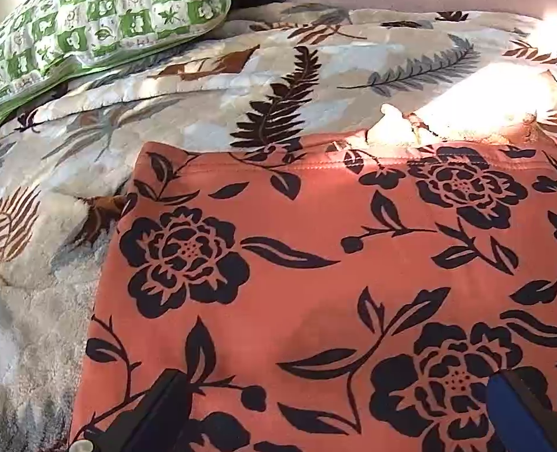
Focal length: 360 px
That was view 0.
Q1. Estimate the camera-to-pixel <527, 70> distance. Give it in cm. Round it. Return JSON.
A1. {"result_cm": 36}

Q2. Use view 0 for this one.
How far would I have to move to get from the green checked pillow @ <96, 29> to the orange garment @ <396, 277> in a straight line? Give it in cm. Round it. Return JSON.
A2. {"result_cm": 49}

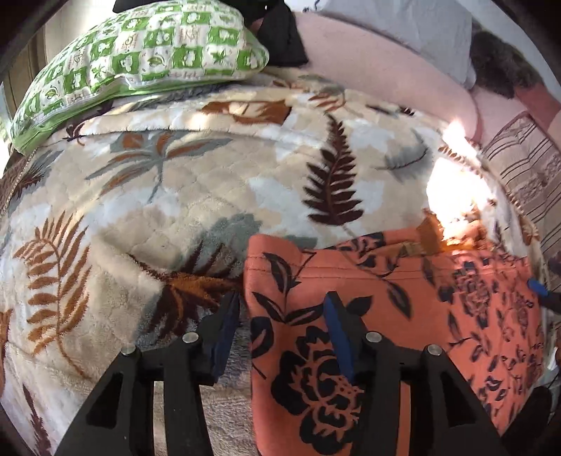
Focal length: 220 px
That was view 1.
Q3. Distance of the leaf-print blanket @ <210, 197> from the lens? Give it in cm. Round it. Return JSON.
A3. {"result_cm": 18}

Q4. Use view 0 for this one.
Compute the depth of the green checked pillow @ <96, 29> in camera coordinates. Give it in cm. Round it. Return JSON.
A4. {"result_cm": 40}

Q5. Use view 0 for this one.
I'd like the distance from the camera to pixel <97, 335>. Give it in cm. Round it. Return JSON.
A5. {"result_cm": 16}

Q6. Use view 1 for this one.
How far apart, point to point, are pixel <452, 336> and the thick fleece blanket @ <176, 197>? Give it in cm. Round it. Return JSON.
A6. {"result_cm": 26}

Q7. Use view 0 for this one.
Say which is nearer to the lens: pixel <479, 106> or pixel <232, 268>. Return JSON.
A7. {"result": "pixel <232, 268>"}

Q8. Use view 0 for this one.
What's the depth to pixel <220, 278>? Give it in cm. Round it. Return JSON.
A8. {"result_cm": 18}

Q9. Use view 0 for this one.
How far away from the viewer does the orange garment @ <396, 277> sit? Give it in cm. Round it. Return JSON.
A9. {"result_cm": 16}

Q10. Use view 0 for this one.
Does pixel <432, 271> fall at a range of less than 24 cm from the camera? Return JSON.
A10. {"result": true}

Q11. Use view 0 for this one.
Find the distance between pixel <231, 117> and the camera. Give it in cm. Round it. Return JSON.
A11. {"result_cm": 34}

